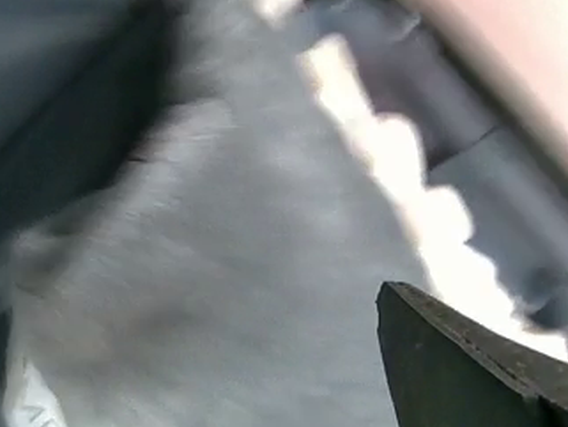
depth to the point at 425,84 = 0.43 meters
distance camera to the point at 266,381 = 0.22 meters
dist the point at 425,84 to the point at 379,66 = 0.03 meters
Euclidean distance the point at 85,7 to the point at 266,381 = 0.19 meters
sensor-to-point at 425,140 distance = 0.45 meters
